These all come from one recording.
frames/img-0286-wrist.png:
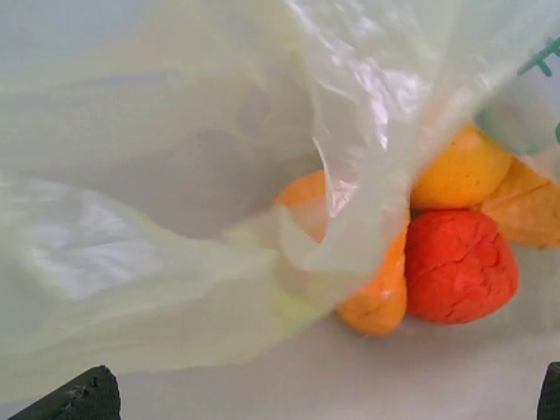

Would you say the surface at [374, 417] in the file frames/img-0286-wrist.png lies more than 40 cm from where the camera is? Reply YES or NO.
NO

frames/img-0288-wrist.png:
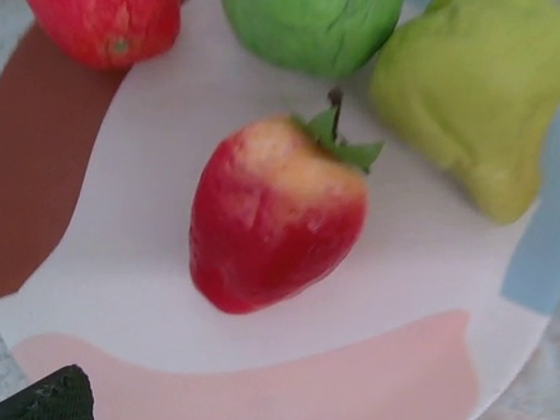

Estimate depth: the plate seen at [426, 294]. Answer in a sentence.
From the viewpoint of this photo, the plate seen at [426, 294] is 20.0 cm away.

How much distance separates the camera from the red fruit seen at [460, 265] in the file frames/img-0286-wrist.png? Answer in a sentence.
In camera coordinates, the red fruit seen at [460, 265] in the file frames/img-0286-wrist.png has a depth of 23.0 cm.

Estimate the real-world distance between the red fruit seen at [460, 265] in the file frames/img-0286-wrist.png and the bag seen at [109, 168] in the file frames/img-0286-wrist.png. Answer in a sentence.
The red fruit seen at [460, 265] in the file frames/img-0286-wrist.png and the bag seen at [109, 168] in the file frames/img-0286-wrist.png sit about 17.4 cm from each other.

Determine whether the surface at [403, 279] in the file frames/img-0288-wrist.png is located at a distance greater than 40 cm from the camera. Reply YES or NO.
NO

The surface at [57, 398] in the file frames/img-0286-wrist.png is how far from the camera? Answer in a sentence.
The surface at [57, 398] in the file frames/img-0286-wrist.png is at a depth of 8.0 cm.

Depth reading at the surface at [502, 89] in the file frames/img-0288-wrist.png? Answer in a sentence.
From the lens, the surface at [502, 89] in the file frames/img-0288-wrist.png is about 15.2 cm away.

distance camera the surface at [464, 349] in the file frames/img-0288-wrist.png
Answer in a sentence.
The camera sees the surface at [464, 349] in the file frames/img-0288-wrist.png at a depth of 19.4 cm.

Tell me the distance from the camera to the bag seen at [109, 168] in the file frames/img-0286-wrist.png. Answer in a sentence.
The bag seen at [109, 168] in the file frames/img-0286-wrist.png has a depth from the camera of 24.6 cm.

